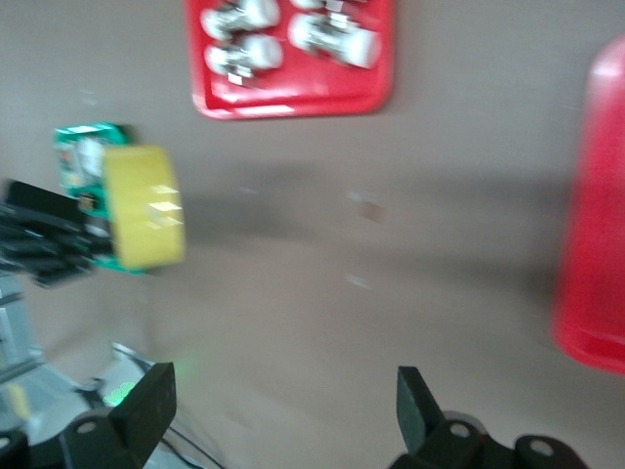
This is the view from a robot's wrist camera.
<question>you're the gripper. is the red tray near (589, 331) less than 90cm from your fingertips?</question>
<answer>Yes</answer>
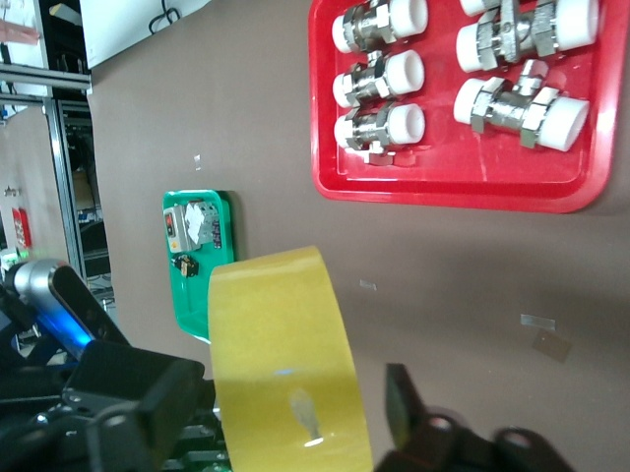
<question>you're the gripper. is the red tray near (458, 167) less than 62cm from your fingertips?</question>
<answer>Yes</answer>
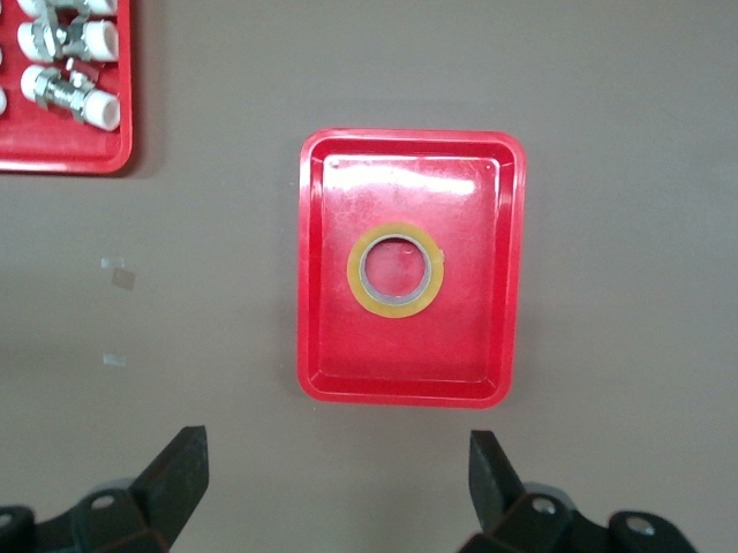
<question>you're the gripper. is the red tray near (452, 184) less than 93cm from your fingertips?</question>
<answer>Yes</answer>
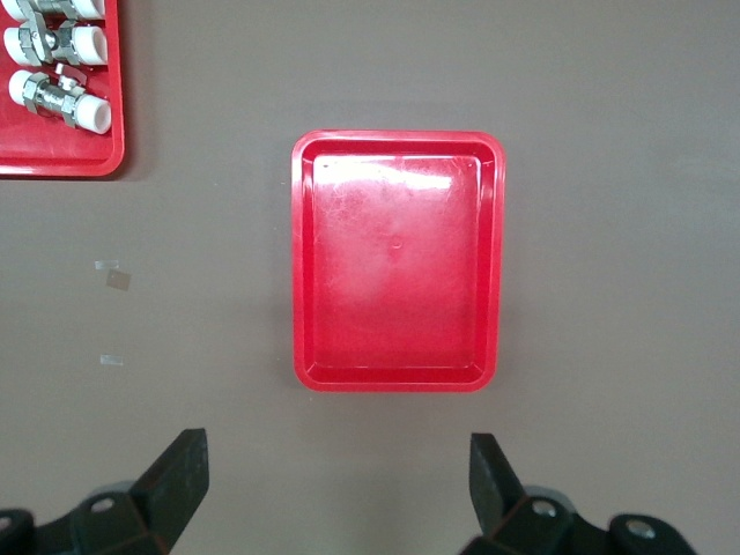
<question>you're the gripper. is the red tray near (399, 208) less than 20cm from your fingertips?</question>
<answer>No</answer>
